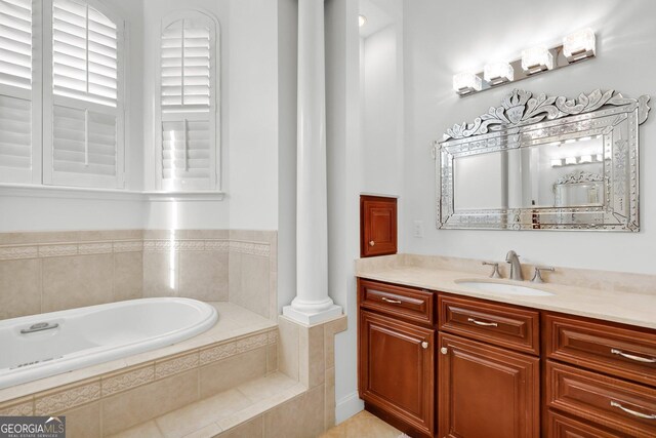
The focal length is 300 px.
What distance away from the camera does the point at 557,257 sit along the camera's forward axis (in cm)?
179

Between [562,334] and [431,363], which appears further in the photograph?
[431,363]

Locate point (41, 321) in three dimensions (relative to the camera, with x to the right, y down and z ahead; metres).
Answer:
(-1.82, 0.65, 1.93)

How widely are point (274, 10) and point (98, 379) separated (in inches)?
93.8

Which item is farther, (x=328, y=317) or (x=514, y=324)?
(x=328, y=317)

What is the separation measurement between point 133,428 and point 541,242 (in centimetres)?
244

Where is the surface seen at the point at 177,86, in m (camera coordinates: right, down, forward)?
(-1.27, -1.12, 2.58)

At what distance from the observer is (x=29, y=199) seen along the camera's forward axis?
2.08 meters

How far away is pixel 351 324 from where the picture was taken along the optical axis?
2.08 meters

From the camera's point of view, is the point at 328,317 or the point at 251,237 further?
the point at 251,237

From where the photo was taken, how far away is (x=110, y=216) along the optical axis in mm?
2434

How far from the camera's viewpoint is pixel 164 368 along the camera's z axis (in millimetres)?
1586

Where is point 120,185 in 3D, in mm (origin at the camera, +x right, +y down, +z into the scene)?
(-1698, -277, 2488)

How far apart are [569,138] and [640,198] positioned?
46 cm

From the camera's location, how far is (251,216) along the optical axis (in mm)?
2389

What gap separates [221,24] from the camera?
8.64 feet

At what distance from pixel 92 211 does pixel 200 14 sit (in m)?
1.86

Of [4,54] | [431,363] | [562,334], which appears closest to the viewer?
[562,334]

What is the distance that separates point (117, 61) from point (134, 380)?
2407 millimetres

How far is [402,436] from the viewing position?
1.83 meters

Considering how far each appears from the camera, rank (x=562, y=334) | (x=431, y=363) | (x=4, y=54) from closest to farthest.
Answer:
(x=562, y=334)
(x=431, y=363)
(x=4, y=54)

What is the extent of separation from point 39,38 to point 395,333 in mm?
3127

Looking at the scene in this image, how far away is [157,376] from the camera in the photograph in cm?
156
